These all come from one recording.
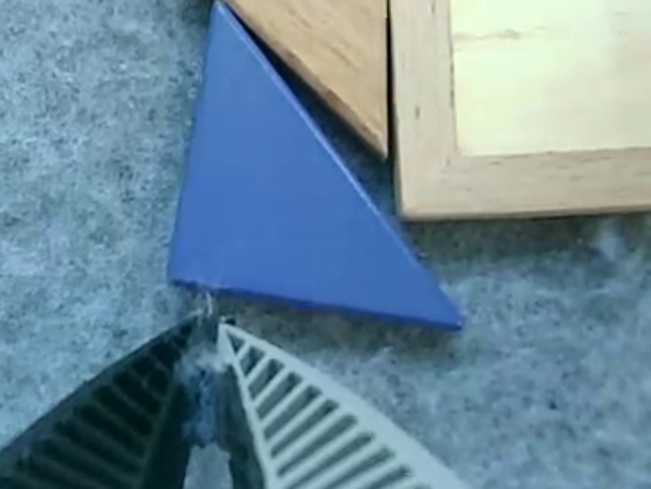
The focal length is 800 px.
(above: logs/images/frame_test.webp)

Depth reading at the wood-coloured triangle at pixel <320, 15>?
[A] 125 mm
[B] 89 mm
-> A
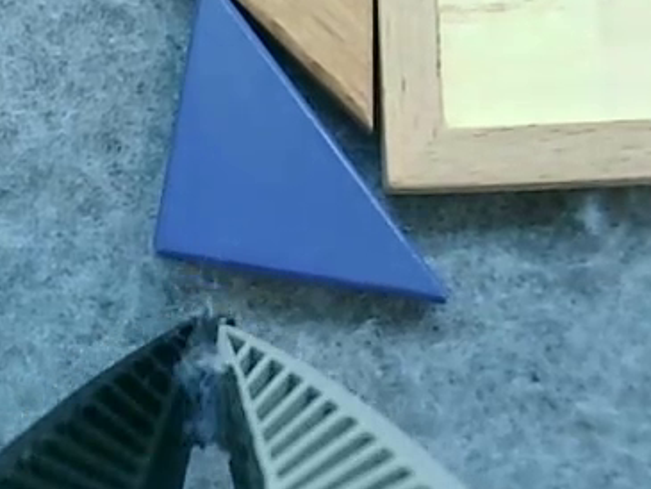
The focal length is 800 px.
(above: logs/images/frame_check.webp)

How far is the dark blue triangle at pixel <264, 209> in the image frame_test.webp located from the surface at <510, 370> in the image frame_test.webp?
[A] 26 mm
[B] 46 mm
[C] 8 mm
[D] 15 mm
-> B
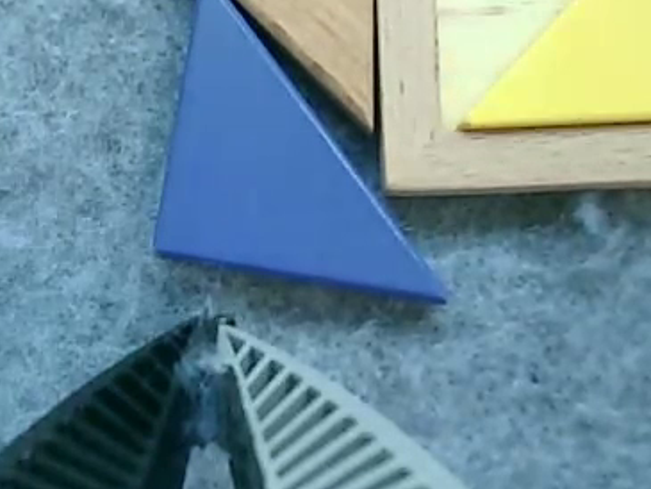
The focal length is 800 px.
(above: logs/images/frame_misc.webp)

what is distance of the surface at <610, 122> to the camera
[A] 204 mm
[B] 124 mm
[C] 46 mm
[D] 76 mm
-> B
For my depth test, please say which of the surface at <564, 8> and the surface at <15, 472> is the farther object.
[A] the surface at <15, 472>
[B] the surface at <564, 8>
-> B
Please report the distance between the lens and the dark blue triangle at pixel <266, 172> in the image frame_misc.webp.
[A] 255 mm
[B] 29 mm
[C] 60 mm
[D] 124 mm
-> D
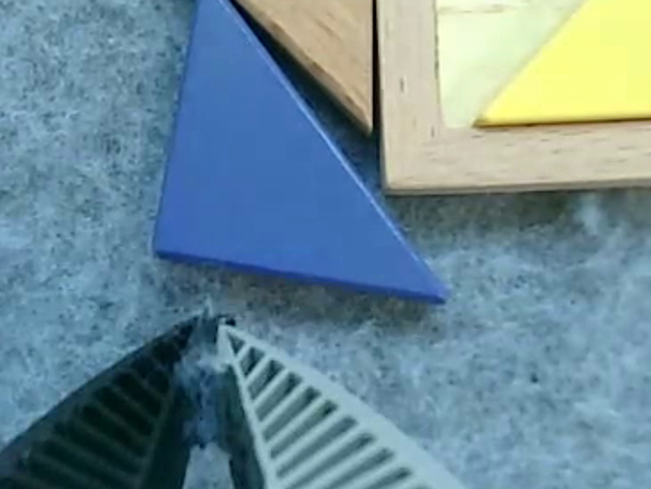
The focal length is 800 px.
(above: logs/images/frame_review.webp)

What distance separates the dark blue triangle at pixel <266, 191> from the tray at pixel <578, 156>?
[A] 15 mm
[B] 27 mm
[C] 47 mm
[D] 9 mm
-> C
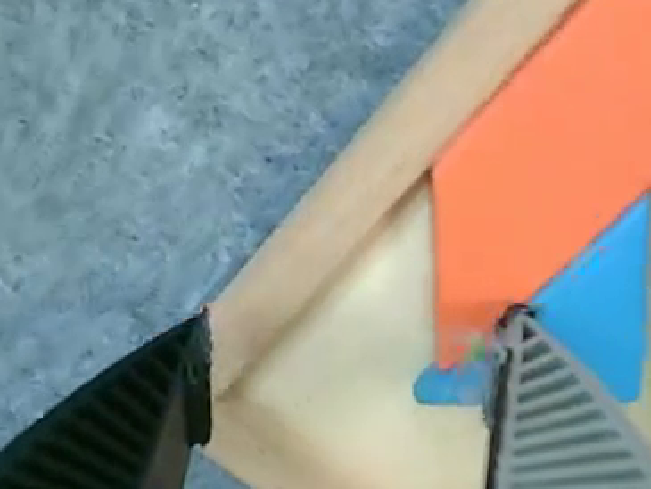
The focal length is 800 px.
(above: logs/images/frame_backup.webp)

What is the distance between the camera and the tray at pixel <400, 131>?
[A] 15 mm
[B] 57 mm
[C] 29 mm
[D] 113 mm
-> D
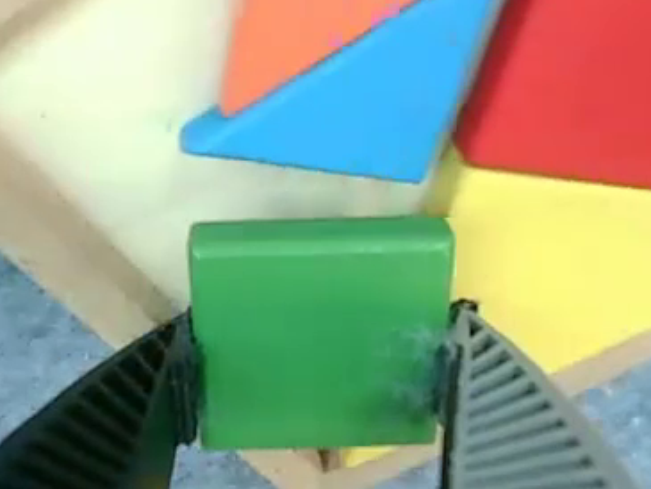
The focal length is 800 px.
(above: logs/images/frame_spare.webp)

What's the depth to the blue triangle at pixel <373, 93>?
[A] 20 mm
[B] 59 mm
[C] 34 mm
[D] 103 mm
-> D
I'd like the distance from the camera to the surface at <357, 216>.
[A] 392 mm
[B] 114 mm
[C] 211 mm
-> B
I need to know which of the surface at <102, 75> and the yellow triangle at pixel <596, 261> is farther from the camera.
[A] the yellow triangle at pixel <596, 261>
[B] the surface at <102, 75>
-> A
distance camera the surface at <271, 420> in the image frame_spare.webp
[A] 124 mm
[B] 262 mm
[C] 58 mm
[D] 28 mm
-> A
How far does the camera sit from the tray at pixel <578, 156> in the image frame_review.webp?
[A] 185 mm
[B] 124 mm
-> B
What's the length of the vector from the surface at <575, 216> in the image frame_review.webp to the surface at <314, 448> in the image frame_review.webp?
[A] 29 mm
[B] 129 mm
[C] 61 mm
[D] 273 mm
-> C
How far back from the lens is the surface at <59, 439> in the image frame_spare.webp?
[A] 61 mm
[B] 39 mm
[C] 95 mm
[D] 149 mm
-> C
